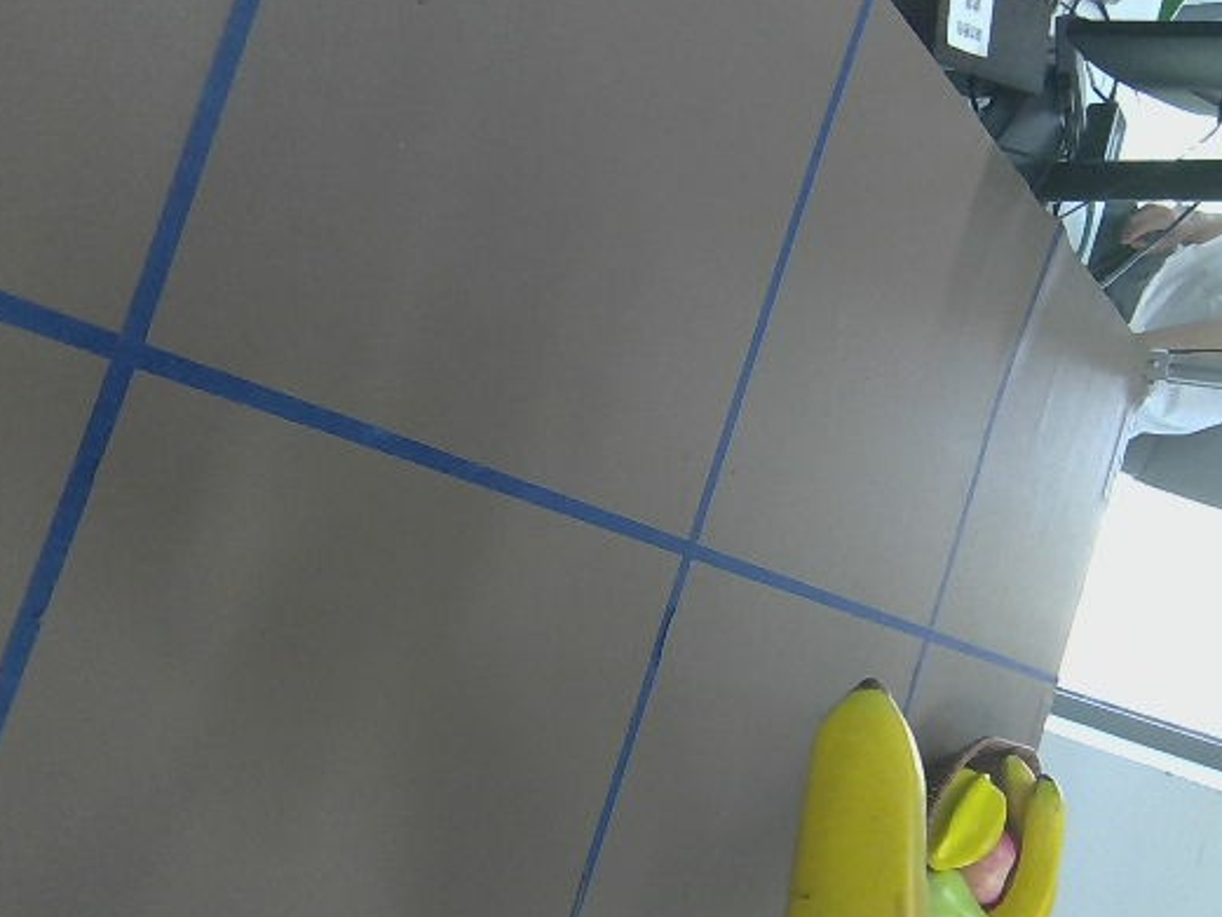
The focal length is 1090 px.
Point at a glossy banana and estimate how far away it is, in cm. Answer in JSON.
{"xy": [859, 894], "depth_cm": 30.0}
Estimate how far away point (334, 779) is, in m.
0.517
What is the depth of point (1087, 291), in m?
1.104
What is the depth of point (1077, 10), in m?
1.247
